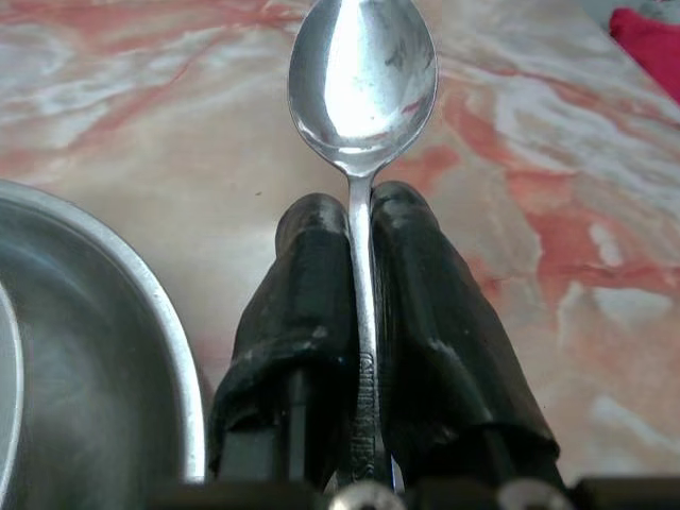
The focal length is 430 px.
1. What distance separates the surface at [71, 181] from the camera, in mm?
Approx. 186 mm
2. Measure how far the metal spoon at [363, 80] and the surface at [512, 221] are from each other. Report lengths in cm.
Approx. 11.5 cm
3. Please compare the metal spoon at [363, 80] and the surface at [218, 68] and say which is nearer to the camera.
The metal spoon at [363, 80]
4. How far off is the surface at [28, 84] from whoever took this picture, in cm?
Approx. 22.7 cm
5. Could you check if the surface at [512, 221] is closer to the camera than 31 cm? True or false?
True
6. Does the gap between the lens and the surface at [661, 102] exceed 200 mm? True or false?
True
